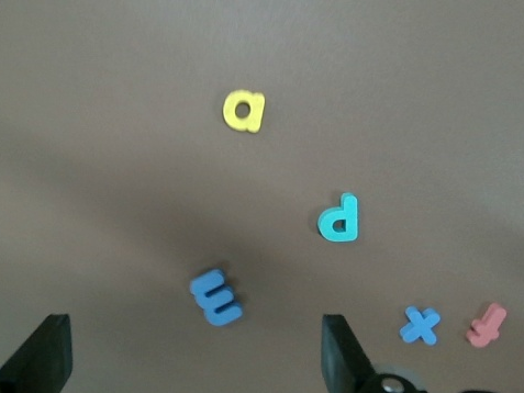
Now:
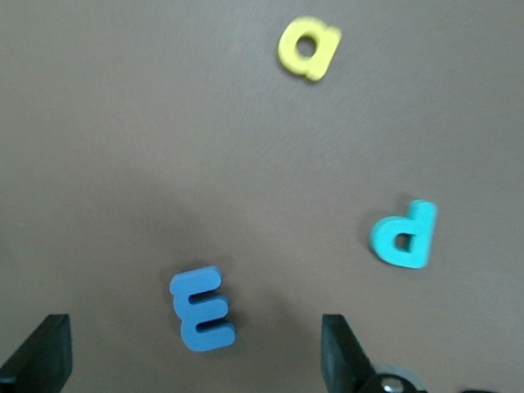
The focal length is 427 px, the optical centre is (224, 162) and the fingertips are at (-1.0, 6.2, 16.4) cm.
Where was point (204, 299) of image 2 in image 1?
[215, 292]
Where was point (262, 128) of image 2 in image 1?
[225, 171]
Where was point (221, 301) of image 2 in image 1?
[227, 291]
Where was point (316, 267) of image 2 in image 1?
[285, 253]
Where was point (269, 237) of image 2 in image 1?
[249, 241]
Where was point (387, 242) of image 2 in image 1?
[329, 227]
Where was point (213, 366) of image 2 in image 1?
[231, 331]
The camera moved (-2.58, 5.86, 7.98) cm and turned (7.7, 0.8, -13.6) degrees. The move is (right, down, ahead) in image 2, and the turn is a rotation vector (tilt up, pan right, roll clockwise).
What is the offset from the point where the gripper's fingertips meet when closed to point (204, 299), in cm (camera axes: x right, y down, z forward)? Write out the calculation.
Match in image 1: (215, 292)
Lens distortion: small
With the camera's turn undone = (215, 292) rotated by (-7.7, -0.8, 13.6) degrees = (170, 350)
Disparity in y = 350 - 299 = 51 px
Pixels from centre = 350 - 162 = 188 px
Depth = (focal length × move down - pixels from centre × move ahead) / disparity = (427 × 5.86 - 188 × 7.98) / 51 = (2502.22 - 1500.24) / 51 = 1001.98 / 51 = 19.6 cm
Right of the camera = (x - centre x) × depth / focal length = (204 - 224) × 19.6 / 427 = -0.9 cm
Down from the camera = (y - centre y) × depth / focal length = (299 - 162) × 19.6 / 427 = 6.3 cm
From the fingertips = (right, down, depth) - fingertips = (-0.9, 6.3, 19.6) - (-1.0, 6.2, 16.4) = (0.1, 0.1, 3.2) cm
Would the fingertips close on that exact spot? no
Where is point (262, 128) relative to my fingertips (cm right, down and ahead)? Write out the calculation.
Match in image 1: (225, 171)
Lens distortion: small
With the camera's turn undone = (225, 171) rotated by (-7.7, -0.8, 13.6) degrees = (210, 228)
Disparity in y = 228 - 128 = 100 px
Pixels from centre = 228 - 162 = 66 px
Depth = (focal length × move down - pixels from centre × move ahead) / disparity = (427 × 5.86 - 66 × 7.98) / 100 = (2502.22 - 526.68) / 100 = 1975.54 / 100 = 19.8 cm
Right of the camera = (x - centre x) × depth / focal length = (262 - 224) × 19.8 / 427 = 1.8 cm
Down from the camera = (y - centre y) × depth / focal length = (128 - 162) × 19.8 / 427 = -1.6 cm
From the fingertips = (right, down, depth) - fingertips = (1.8, -1.6, 19.8) - (-1.0, 6.2, 16.4) = (2.8, -7.8, 3.4) cm
Would the fingertips close on that exact spot? no
